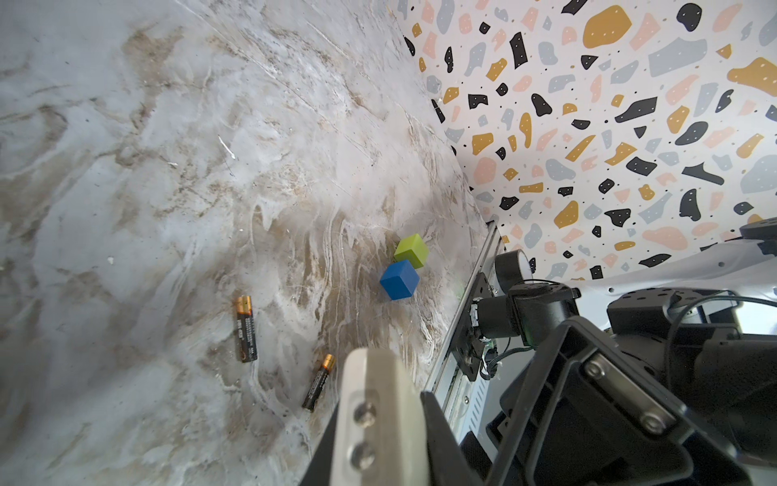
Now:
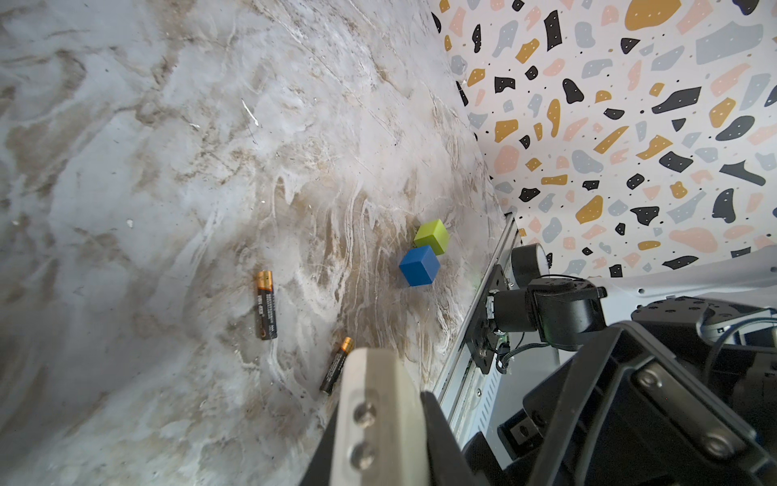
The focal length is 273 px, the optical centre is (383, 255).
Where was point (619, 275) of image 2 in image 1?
[600, 275]
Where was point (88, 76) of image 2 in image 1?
[69, 127]
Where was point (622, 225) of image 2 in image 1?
[598, 227]
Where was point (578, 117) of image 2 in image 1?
[548, 128]
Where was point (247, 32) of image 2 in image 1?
[222, 73]
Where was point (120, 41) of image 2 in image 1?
[100, 92]
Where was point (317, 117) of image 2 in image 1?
[293, 146]
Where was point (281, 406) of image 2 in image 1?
[263, 425]
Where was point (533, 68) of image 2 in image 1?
[503, 85]
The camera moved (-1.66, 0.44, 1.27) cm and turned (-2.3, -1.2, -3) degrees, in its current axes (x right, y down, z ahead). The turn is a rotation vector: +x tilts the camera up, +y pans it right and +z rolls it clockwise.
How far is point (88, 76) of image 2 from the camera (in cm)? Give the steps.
Match in image 1: (69, 127)
Lens distortion: small, but non-square pixels can throw off triangulation
Estimated depth ≈ 14.4 cm
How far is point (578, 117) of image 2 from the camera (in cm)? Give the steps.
Match in image 1: (548, 128)
Lens distortion: small, but non-square pixels can throw off triangulation
Estimated depth ≈ 54.7 cm
